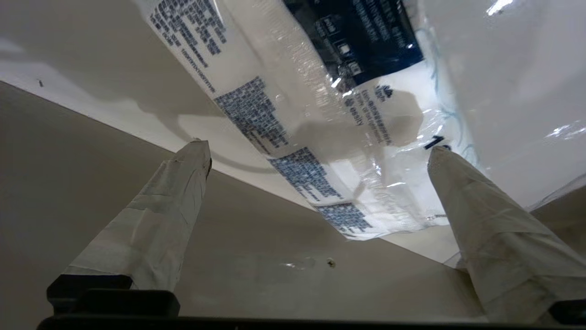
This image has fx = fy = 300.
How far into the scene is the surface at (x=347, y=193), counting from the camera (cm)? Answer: Roughly 15.8cm.
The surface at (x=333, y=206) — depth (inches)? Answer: Estimated at 6.6in.
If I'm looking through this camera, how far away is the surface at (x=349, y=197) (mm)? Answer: The surface at (x=349, y=197) sits about 160mm away.
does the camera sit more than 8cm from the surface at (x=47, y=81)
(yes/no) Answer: Yes
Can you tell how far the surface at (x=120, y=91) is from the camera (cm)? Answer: Around 18.0cm.
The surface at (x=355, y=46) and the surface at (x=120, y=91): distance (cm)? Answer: Somewhere around 14.5cm.
